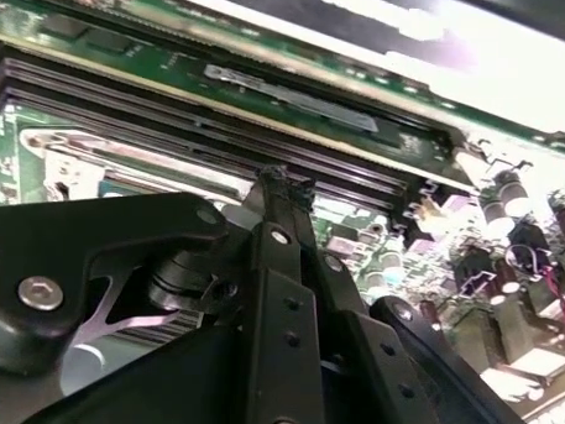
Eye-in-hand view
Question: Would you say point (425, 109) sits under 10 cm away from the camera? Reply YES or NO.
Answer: YES

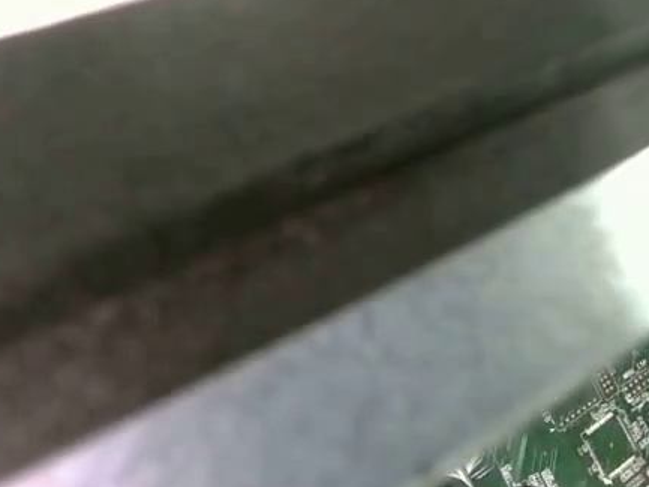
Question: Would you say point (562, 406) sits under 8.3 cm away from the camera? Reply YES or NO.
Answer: NO

